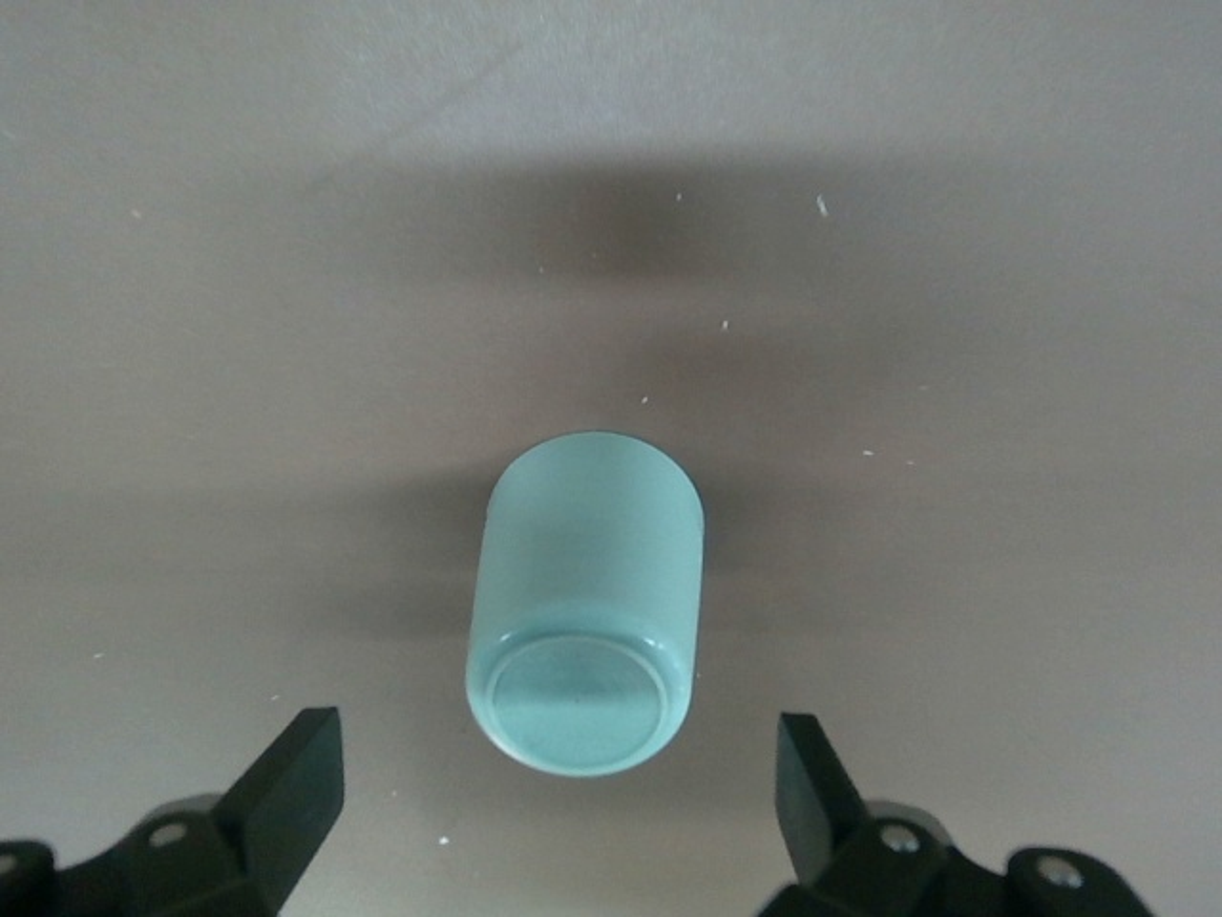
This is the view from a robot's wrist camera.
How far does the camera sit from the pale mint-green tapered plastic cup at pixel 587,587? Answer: 180mm
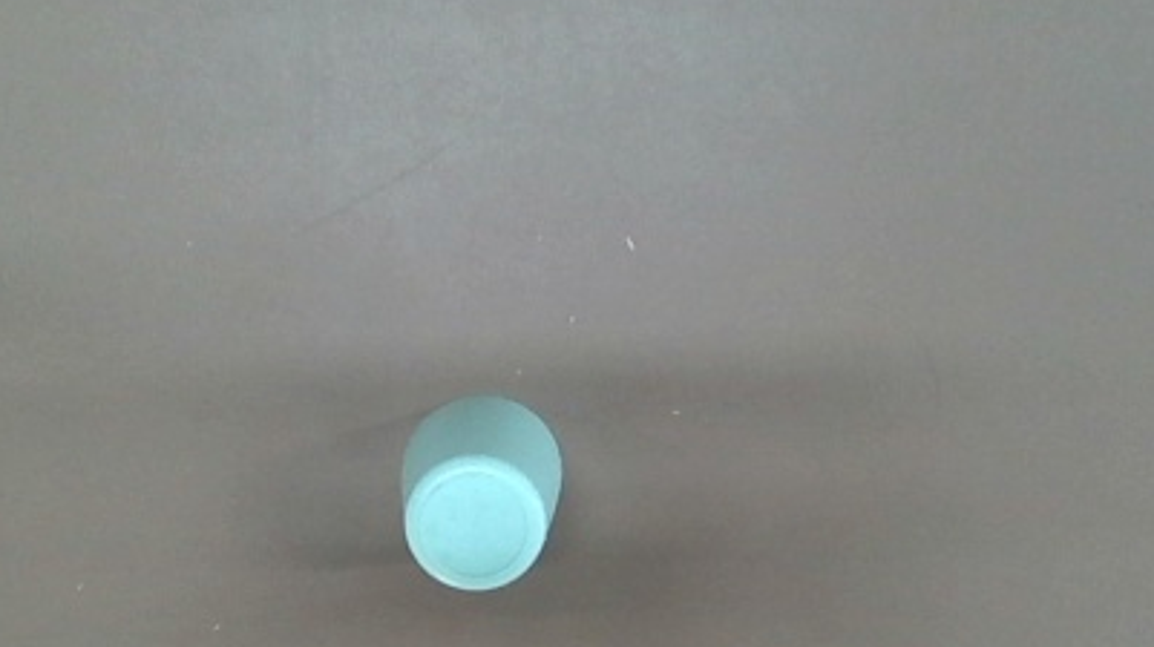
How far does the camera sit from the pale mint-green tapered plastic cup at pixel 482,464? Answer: 436mm
